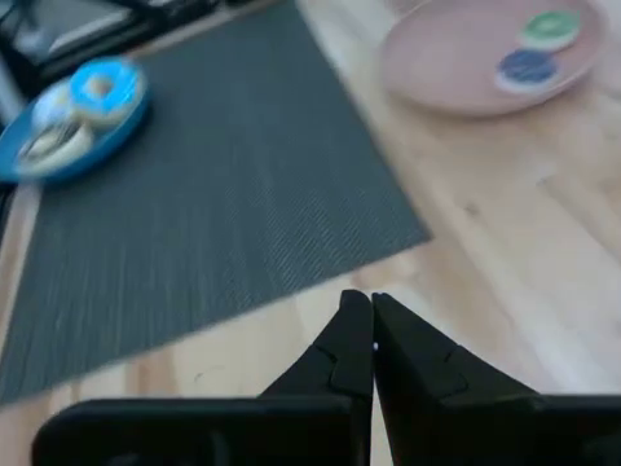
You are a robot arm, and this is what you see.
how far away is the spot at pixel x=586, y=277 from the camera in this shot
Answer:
Estimated at 24.7 centimeters.
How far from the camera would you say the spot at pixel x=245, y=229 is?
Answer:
35.7 centimeters, roughly.
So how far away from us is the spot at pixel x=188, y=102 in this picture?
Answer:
The spot at pixel x=188, y=102 sits about 51.0 centimeters away.
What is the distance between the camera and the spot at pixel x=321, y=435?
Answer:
3.5 centimeters, roughly.
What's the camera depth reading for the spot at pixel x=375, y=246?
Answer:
That's 30.7 centimeters.
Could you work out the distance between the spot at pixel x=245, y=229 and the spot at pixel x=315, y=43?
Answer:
Somewhere around 27.7 centimeters.
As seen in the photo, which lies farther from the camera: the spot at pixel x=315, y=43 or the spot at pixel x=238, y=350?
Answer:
The spot at pixel x=315, y=43 is the more distant one.
